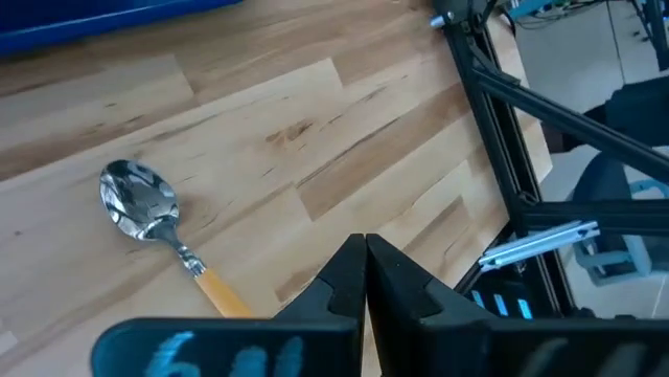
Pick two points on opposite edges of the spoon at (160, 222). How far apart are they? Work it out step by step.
Physical size ~ 15.4 cm
Endpoints: (105, 167), (251, 313)
Apparent size = sqrt((251 - 105)**2 + (313 - 167)**2) = 206 px
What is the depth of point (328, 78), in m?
0.344
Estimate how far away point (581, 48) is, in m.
2.832
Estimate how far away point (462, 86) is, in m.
0.478
